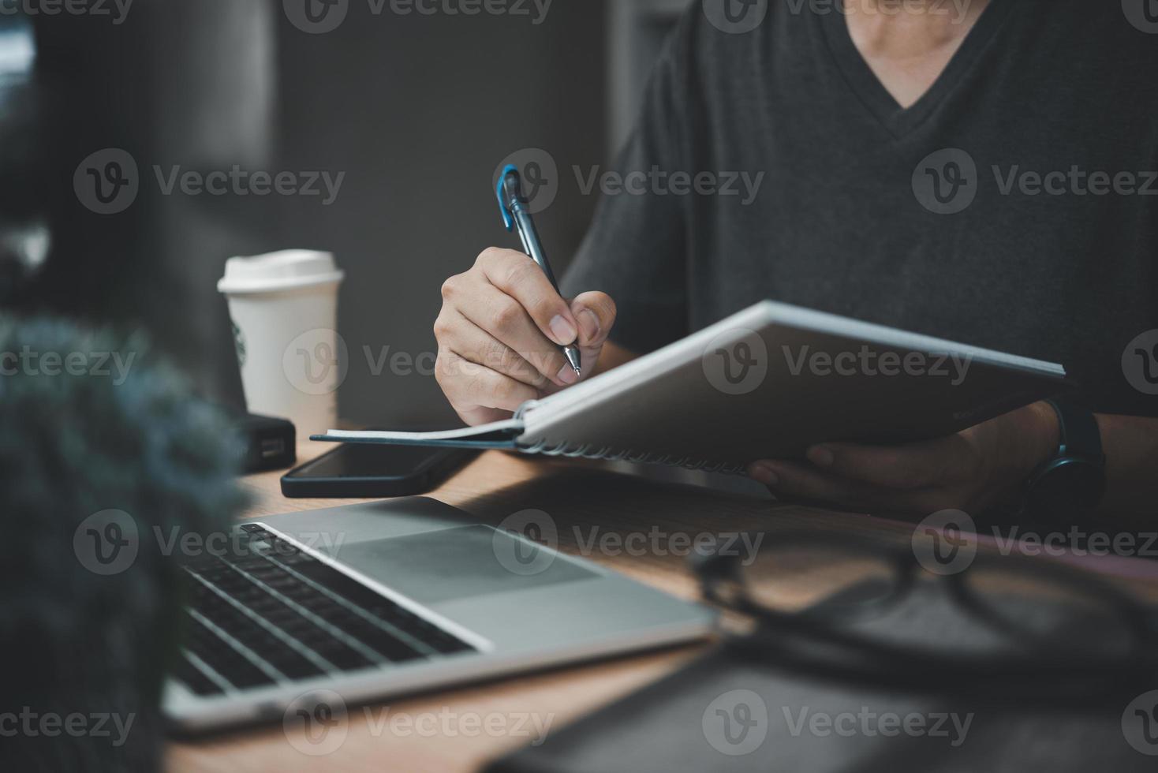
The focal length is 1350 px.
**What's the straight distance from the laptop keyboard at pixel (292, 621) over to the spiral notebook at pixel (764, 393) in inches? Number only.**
9.9

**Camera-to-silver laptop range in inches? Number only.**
21.6

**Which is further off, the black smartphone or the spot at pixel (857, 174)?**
spot at pixel (857, 174)

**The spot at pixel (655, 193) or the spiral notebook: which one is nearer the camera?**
spiral notebook

